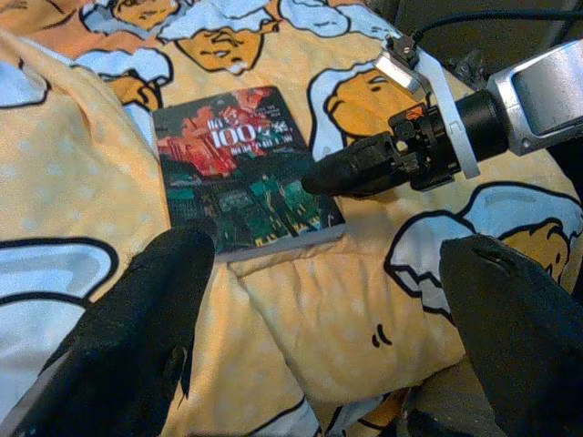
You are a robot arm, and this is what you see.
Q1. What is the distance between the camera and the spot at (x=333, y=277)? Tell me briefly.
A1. Relative to the camera, the spot at (x=333, y=277) sits at a depth of 32.3 cm.

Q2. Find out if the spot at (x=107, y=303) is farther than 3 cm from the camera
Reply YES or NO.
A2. YES.

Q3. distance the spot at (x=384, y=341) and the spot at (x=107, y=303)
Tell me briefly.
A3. Straight-line distance, the spot at (x=384, y=341) to the spot at (x=107, y=303): 31.1 cm.

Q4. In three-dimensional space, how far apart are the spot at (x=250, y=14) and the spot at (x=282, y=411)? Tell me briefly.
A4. The real-world distance between the spot at (x=250, y=14) and the spot at (x=282, y=411) is approximately 54.9 cm.

